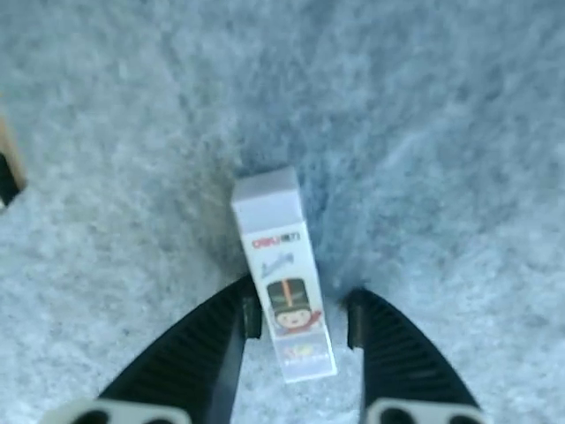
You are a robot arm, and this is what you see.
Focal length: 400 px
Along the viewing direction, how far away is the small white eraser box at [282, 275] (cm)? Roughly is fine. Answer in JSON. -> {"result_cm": 10}
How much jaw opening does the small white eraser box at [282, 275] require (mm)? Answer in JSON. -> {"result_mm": 17}
